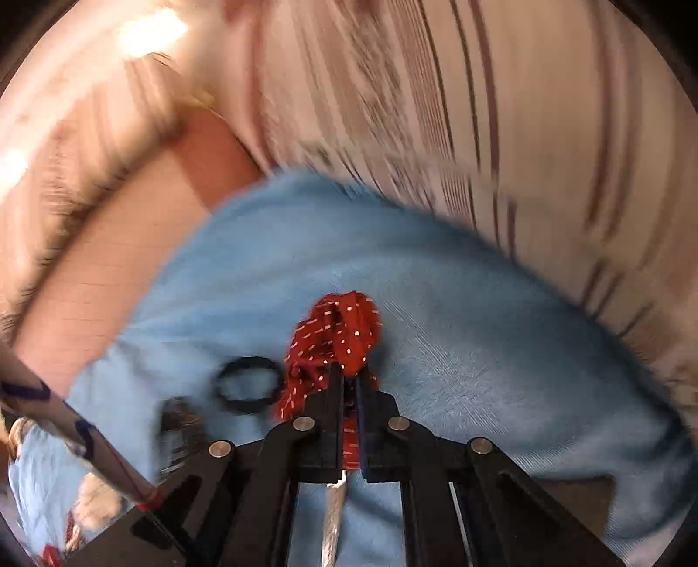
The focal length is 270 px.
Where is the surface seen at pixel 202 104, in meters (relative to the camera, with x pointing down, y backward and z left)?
(-0.316, -0.295, 0.227)

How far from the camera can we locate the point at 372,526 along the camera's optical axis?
0.370 ft

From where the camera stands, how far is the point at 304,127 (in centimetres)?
26.4

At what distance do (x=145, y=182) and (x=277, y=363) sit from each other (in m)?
0.362

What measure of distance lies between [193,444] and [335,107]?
306 mm

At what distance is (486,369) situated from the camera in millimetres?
140

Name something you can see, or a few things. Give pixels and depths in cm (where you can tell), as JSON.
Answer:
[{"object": "blue blanket", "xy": [479, 348], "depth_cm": 14.6}, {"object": "silvery clip blade", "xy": [334, 519], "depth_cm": 12.0}, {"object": "red dotted bow", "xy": [335, 344]}, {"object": "black hair tie", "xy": [248, 390]}]

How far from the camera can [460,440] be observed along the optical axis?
12.5 cm

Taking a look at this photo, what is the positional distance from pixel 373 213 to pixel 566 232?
0.591 feet

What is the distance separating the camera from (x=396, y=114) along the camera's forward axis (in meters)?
0.163

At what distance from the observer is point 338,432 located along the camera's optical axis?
0.079 metres

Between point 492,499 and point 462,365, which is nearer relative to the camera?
point 492,499

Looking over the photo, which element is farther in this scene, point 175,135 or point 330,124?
point 175,135

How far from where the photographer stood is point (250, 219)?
309 millimetres

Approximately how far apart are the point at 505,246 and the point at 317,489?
20.5 cm

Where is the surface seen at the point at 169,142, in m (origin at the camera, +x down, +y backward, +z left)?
(-0.250, -0.298, 0.274)

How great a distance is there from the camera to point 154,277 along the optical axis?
352mm

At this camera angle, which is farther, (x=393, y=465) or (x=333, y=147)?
(x=333, y=147)
